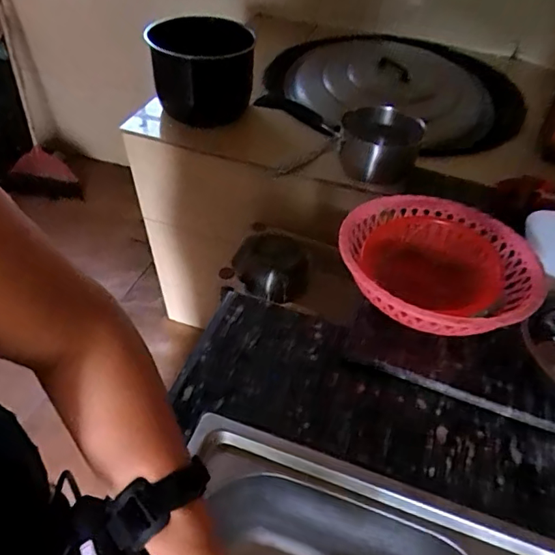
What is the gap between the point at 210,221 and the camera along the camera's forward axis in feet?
3.915

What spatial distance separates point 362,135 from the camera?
0.970 m

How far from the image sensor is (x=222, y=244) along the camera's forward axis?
1221 millimetres

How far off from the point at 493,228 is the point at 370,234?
0.173 m

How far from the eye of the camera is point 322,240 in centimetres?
106.2

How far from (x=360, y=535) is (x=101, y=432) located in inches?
13.64

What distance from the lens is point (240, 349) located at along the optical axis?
63.7 centimetres

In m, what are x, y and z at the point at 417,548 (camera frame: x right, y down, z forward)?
(0.146, 0.283, 0.515)

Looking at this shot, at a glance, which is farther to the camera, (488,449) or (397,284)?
(397,284)

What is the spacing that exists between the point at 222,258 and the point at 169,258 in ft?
0.570

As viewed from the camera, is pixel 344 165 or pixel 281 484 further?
pixel 344 165

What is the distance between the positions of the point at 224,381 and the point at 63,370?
27.8 cm

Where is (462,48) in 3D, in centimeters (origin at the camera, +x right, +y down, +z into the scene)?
(47.5, -58.9, 127.0)

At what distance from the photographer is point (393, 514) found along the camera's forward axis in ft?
1.669

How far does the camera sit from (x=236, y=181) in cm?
111.7

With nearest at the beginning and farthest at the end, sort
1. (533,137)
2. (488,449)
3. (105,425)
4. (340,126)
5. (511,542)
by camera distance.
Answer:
(105,425)
(511,542)
(488,449)
(340,126)
(533,137)

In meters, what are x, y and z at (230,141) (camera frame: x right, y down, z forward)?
(-0.103, -0.300, 1.088)

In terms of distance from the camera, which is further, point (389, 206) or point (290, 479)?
point (389, 206)

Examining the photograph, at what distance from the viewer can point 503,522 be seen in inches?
19.38

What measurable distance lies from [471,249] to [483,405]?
0.226 metres

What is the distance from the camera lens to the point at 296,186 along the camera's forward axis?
3.473ft

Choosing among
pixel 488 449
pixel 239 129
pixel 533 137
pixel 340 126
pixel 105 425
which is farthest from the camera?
pixel 533 137

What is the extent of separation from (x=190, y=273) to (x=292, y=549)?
0.808 meters
